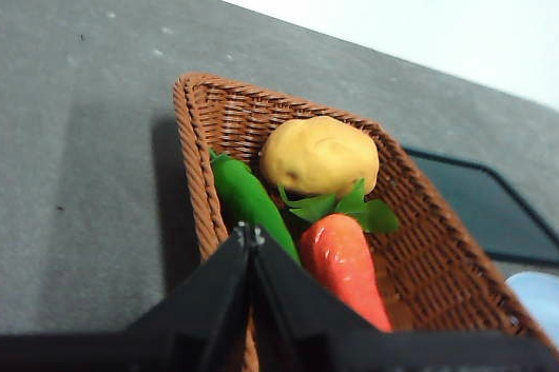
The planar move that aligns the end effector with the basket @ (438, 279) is 12 cm right and 12 cm down.
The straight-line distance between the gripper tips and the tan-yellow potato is 21 cm.
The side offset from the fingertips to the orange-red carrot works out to 5 cm right.
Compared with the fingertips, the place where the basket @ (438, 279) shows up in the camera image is lower.
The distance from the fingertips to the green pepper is 17 cm.
